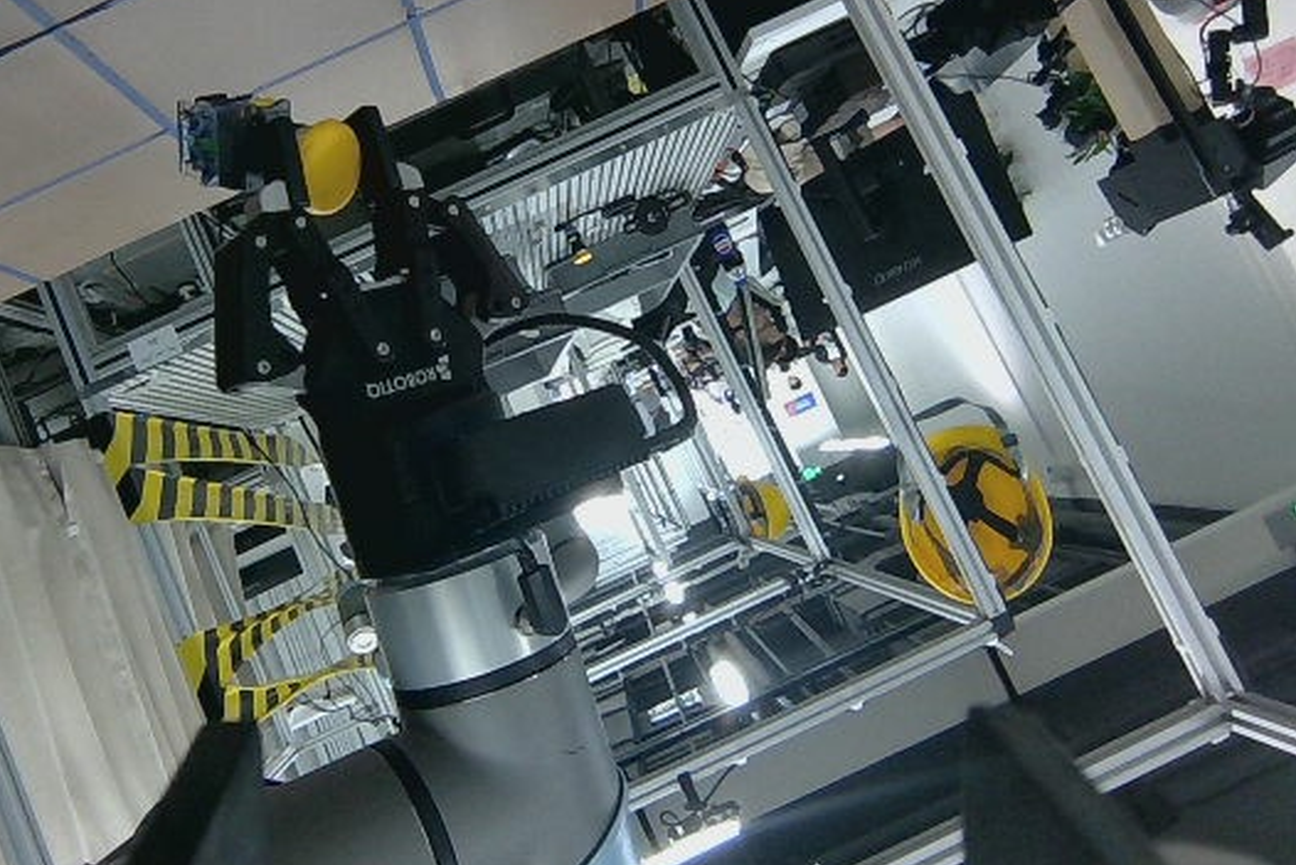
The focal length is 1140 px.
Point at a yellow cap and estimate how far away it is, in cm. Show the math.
Location: (331, 151)
Edges: (323, 122), (342, 209)
Size in the image = √((342 − 323)² + (209 − 122)²) = 89 px
Actual size ≈ 3.5 cm
Depth = focal length × actual size ÷ size in the image = 1140 × 3.5 ÷ 89 = 44.8 cm
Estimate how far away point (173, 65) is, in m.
0.909
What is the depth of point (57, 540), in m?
2.897
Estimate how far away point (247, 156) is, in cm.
46.5
